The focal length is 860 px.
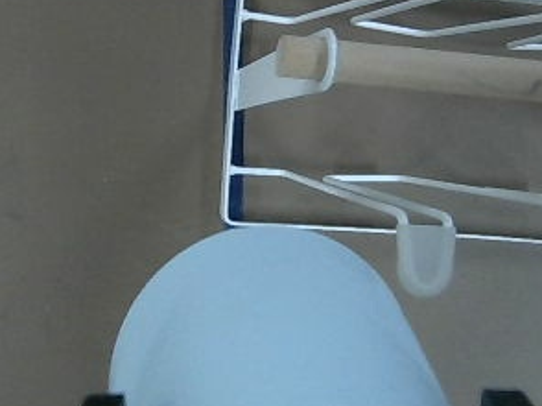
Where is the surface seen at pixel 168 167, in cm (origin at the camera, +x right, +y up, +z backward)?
(-5.1, 1.8, -42.9)

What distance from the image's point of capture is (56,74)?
41.6cm

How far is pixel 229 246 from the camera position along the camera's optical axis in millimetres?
185

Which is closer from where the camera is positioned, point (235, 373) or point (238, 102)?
point (235, 373)

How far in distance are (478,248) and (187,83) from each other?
0.581 ft

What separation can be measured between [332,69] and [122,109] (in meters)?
0.186

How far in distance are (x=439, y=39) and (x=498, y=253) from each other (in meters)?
0.118

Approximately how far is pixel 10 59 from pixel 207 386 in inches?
12.08

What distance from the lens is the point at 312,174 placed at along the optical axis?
443 mm

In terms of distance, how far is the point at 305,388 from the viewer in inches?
5.46

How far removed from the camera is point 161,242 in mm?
430

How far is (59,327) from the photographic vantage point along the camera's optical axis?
423 mm

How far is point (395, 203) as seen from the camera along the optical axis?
450 mm

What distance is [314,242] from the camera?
19.0 centimetres

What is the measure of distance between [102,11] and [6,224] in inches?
4.50

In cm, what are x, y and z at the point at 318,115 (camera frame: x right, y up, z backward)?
(2.4, 4.5, -44.3)

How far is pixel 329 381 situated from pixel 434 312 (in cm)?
33.0

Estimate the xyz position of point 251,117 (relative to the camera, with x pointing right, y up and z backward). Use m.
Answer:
(-0.010, 0.044, -0.436)

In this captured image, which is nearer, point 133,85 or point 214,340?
point 214,340

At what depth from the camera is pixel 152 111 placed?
1.398ft
